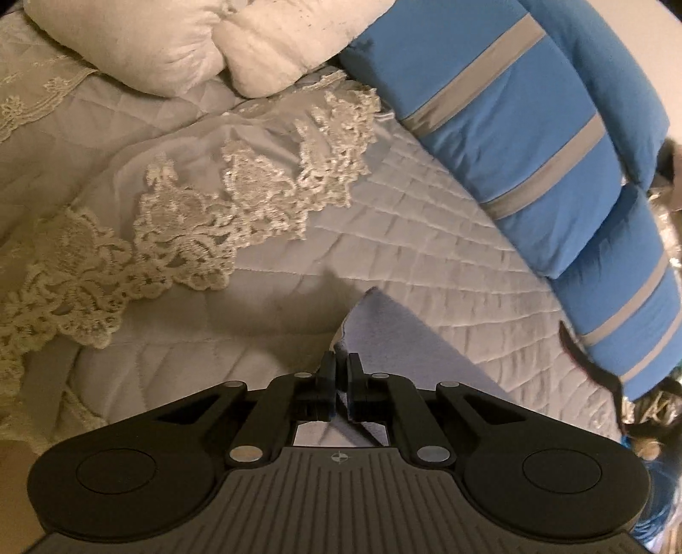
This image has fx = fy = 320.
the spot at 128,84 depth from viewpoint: 182 mm
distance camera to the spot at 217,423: 70 mm
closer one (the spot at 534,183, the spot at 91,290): the spot at 91,290
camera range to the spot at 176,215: 182 mm
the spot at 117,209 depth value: 160 mm
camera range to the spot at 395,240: 330 mm
